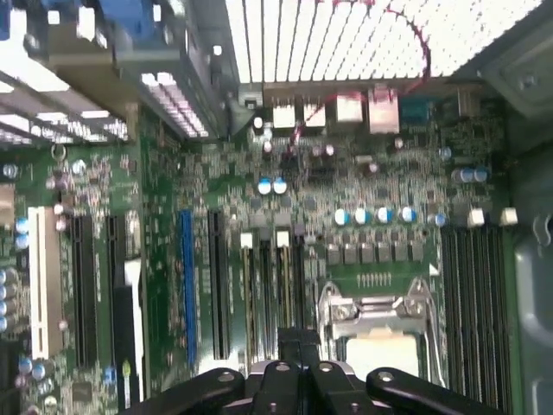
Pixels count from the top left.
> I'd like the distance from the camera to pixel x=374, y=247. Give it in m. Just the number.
0.213
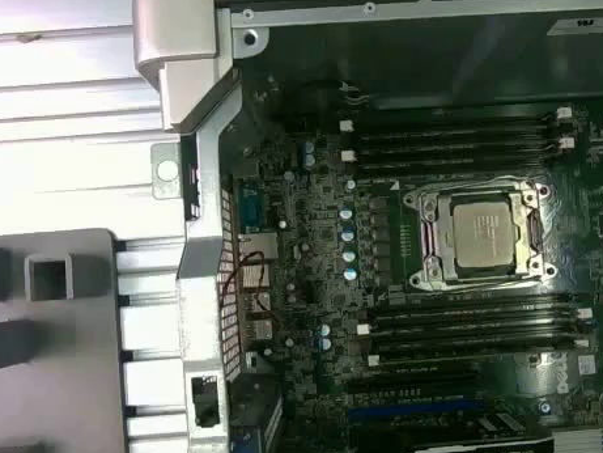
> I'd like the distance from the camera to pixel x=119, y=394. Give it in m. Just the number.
0.371
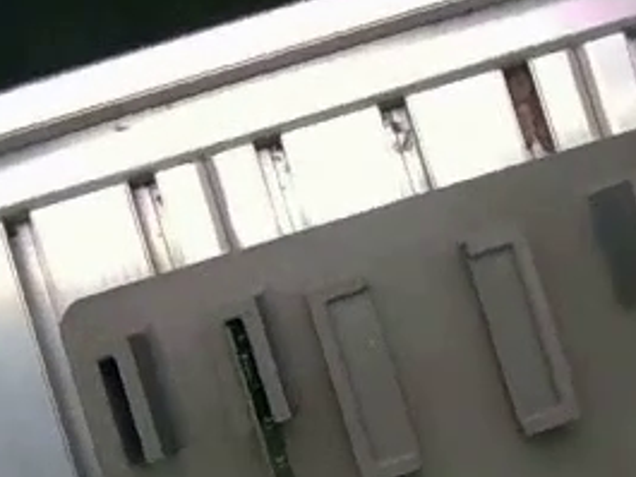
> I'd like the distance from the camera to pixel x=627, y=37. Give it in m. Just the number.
0.296
